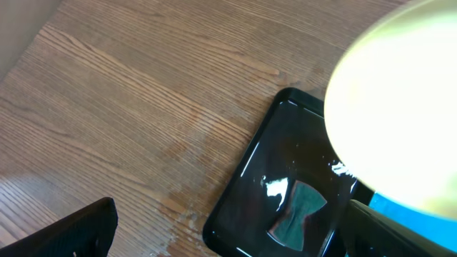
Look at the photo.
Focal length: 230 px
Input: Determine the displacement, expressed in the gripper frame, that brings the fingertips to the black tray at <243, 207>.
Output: 0.9 inches to the right, 7.9 inches down, 8.1 inches forward
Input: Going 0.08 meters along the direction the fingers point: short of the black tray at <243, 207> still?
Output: Yes
